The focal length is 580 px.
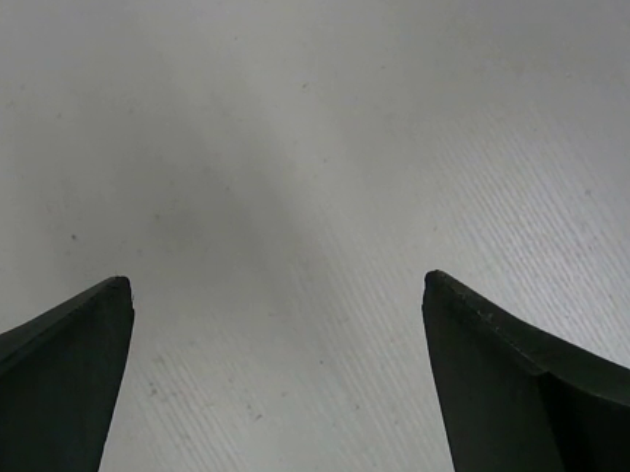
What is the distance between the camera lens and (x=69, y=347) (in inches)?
4.20

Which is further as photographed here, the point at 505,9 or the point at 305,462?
the point at 305,462

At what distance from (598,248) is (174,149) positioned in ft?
0.713

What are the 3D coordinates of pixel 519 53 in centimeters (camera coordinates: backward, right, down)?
(-27.9, 10.0, -8.9)

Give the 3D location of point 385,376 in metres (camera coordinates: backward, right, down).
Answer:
(-0.294, 0.035, 0.071)

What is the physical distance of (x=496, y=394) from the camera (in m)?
0.096

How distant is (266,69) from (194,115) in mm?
44

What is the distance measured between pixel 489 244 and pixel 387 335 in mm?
68

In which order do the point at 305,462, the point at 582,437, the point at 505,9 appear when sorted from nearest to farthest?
the point at 582,437, the point at 505,9, the point at 305,462

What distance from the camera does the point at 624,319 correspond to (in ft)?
0.922

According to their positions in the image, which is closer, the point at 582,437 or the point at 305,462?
the point at 582,437

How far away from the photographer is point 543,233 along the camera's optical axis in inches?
11.13

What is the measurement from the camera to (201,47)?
0.295 metres

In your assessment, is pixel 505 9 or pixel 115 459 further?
pixel 115 459

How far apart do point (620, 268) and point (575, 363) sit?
220mm

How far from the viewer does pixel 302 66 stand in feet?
0.952

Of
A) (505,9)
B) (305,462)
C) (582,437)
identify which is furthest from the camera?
(305,462)

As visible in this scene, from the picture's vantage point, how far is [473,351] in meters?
0.109

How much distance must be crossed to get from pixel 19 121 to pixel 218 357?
168 mm

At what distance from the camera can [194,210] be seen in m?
0.300

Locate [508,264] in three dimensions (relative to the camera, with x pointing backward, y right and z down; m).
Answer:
(-0.285, 0.094, 0.014)

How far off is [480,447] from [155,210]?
23.2 cm

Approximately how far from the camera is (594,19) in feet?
0.902
